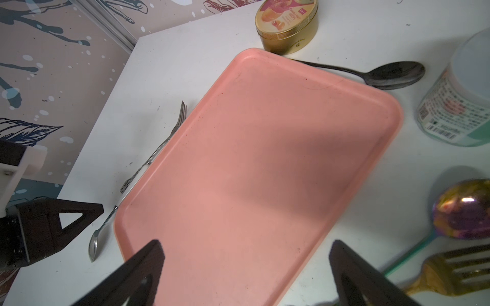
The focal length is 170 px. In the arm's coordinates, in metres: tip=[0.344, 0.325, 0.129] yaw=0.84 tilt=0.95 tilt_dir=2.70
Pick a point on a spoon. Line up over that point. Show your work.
Spoon: at (395, 75)
Going straight down, the gripper lands at: (285, 243)
Gap right in the image ≈ 0.148 m
Gap up in the image ≈ 0.170 m
Image right, in the arm's axes = (cos(yaw), sin(yaw)) = (cos(0.84), sin(0.84)) = (0.667, 0.745)
Image up, in the arm's axes = (-sin(yaw), cos(yaw)) = (-0.745, 0.667)
Move = gap right × image right + gap up × image up = 0.148 × (0.667, 0.745) + 0.170 × (-0.745, 0.667) = (-0.028, 0.224) m
New position = tip + move = (0.344, 0.325) + (-0.028, 0.224) = (0.316, 0.549) m
Distance to move = √((-0.028)² + 0.224²) = 0.226 m
Already lined up (within 0.02 m)? 0.226 ≥ 0.02, so no
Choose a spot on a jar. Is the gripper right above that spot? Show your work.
Jar: at (286, 20)
Going straight down, the gripper lands at: (285, 243)
Gap right in the image ≈ 0.036 m
Gap up in the image ≈ 0.287 m
Image right, in the arm's axes = (cos(yaw), sin(yaw)) = (cos(0.84), sin(0.84)) = (0.667, 0.745)
Image up, in the arm's axes = (-sin(yaw), cos(yaw)) = (-0.745, 0.667)
Move = gap right × image right + gap up × image up = 0.036 × (0.667, 0.745) + 0.287 × (-0.745, 0.667) = (-0.190, 0.218) m
New position = tip + move = (0.344, 0.325) + (-0.190, 0.218) = (0.154, 0.543) m
Distance to move = √((-0.190)² + 0.218²) = 0.289 m
Lined up (within 0.02 m)? 0.289 ≥ 0.02, so no
